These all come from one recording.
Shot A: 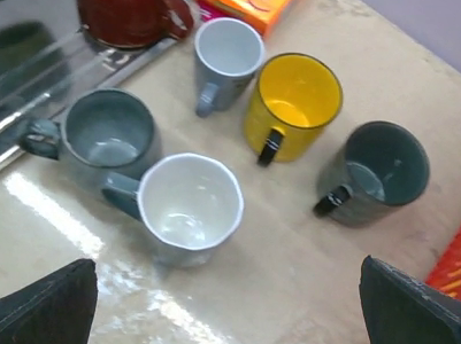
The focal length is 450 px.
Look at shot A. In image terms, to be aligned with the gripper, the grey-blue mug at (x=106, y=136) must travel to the right.
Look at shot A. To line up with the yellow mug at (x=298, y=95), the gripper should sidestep right.
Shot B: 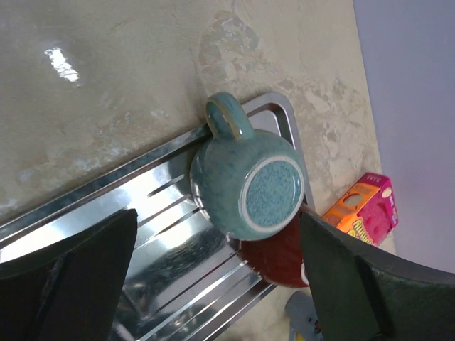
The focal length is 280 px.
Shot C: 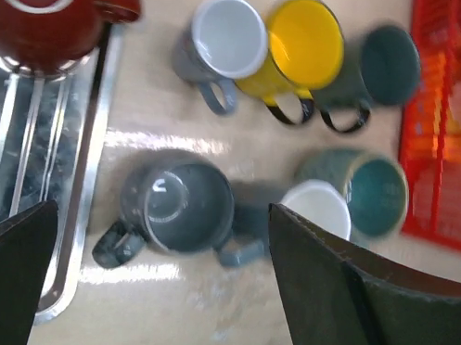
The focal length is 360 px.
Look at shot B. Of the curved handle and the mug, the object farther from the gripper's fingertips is the curved handle.
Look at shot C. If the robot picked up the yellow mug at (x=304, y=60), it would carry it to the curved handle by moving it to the left in the frame.
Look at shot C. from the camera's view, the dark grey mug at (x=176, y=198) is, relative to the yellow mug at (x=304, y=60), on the left.
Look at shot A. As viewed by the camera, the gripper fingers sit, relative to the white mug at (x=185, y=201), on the right.
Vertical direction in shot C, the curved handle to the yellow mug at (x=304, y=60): up.
